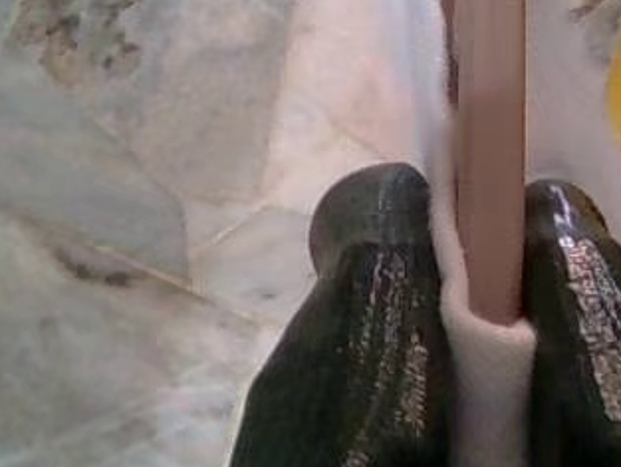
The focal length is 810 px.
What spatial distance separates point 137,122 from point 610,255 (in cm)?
83.1

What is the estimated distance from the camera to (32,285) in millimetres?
793

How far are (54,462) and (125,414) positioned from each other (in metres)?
0.07

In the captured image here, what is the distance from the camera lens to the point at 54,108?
875mm

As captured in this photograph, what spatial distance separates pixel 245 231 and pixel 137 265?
106 millimetres

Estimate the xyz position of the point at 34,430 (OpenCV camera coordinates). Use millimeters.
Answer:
(-236, 170, 736)

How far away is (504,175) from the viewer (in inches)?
2.86

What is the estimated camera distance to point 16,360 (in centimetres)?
76.2

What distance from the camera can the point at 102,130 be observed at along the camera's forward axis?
863 mm

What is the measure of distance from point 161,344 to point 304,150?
0.24 m

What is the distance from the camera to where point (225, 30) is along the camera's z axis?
0.92 m

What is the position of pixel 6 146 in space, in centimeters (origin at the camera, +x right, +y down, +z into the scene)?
(-30.5, -8.9, 85.7)

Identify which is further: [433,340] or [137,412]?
[137,412]

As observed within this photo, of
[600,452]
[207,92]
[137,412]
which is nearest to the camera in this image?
[600,452]

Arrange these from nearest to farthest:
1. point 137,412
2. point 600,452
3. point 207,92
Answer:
point 600,452 → point 137,412 → point 207,92

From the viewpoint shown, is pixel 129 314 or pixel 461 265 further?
pixel 129 314

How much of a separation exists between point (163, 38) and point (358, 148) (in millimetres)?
255

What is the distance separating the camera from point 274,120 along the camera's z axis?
865 millimetres

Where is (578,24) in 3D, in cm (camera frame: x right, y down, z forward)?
(31.9, -24.8, 91.9)

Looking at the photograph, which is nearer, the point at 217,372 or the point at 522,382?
the point at 522,382

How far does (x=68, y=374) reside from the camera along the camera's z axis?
756 mm

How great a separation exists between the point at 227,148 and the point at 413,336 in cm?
79.9

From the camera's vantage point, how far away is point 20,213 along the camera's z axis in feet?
2.71
